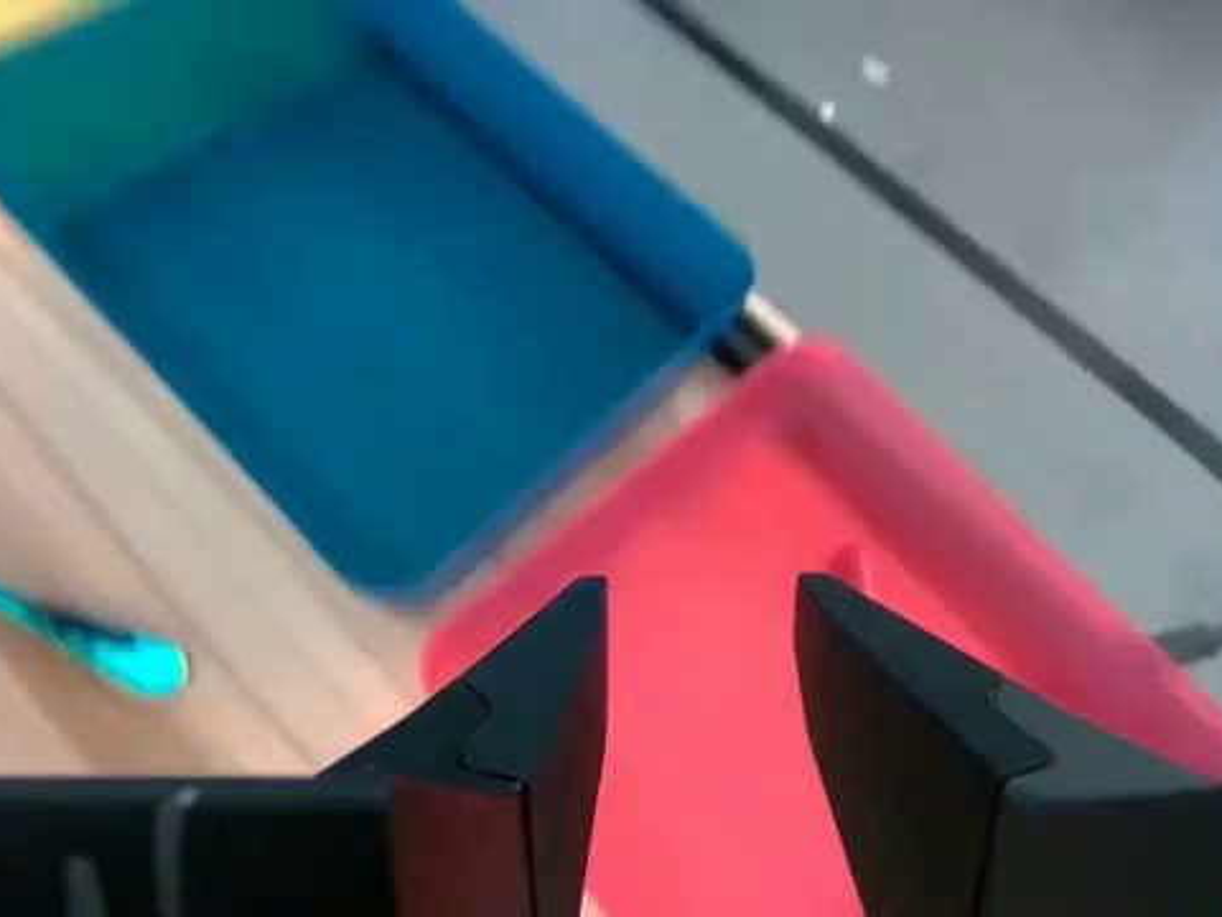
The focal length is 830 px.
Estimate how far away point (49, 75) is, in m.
0.308
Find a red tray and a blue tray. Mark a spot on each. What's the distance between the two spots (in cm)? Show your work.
Red tray: at (810, 482), depth ≈ 34.1 cm
Blue tray: at (411, 278), depth ≈ 35.5 cm
Gap across the image ≈ 19.0 cm
Depth gap = 35.5 - 34.1 = 1.4 cm
Distance = √(gap across the image² + depth gap²) = √(19.0² + 1.4²) = 19.1 cm
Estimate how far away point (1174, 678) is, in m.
0.271
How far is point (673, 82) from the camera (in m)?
1.577
